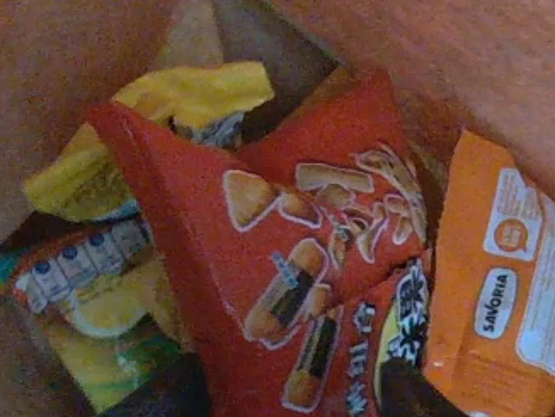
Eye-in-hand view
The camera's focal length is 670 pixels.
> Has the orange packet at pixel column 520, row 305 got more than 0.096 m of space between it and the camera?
yes
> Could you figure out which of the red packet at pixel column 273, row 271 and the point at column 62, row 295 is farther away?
The point at column 62, row 295 is the more distant one.
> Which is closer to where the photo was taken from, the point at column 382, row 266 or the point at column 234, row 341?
That's the point at column 234, row 341.
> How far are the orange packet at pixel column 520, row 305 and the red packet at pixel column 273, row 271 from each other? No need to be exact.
Approximately 0.09 m.
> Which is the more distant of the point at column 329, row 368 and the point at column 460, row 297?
My answer is the point at column 460, row 297.
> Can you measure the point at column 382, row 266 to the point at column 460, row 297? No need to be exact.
Estimated: 0.04 m.
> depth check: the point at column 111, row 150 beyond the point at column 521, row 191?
no
